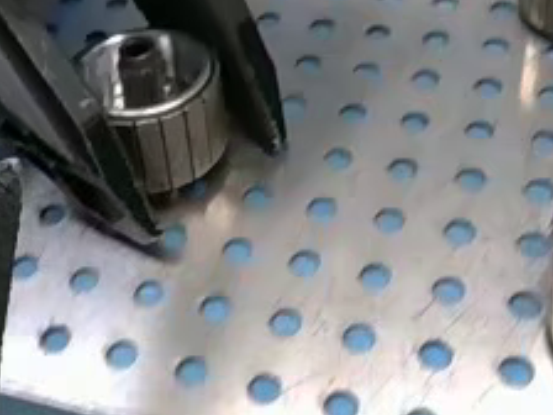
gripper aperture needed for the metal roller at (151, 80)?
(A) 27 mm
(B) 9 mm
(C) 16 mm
A

